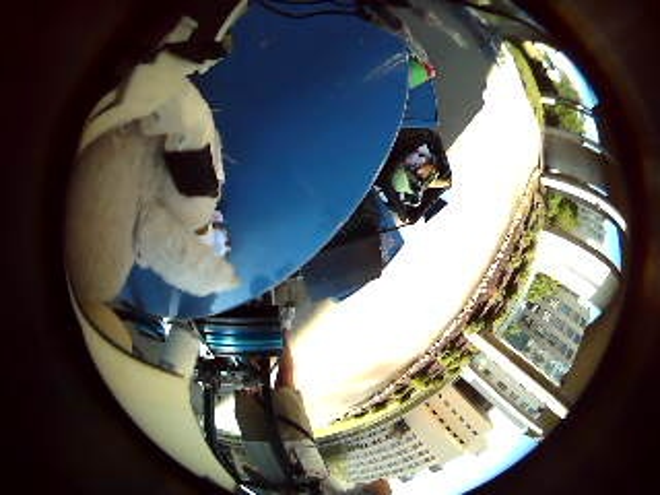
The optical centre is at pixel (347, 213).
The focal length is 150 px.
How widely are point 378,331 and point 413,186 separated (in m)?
1.655

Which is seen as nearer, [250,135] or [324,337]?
[250,135]

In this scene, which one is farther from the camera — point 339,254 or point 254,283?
point 339,254

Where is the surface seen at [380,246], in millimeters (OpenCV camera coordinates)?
(148, 81, 658)

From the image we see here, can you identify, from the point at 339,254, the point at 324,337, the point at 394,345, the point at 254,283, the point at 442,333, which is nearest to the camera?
the point at 254,283

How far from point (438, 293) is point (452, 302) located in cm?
83.8

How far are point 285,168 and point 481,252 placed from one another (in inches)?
134.84

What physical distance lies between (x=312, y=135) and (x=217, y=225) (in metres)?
0.193

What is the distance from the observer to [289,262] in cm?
25.2

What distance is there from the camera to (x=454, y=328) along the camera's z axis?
2925 millimetres

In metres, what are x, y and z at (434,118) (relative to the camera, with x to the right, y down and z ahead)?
(0.439, -0.543, 0.605)

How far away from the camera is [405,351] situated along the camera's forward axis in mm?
2222

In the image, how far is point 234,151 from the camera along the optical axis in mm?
170

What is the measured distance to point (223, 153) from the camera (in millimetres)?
165

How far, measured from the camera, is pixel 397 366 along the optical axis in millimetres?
2389

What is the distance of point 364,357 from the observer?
175.4 centimetres

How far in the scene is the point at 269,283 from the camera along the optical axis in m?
0.248

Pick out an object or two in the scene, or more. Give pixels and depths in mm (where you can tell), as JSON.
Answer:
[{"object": "white plush toy", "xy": [166, 221]}, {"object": "table", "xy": [308, 124], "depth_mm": 196}]
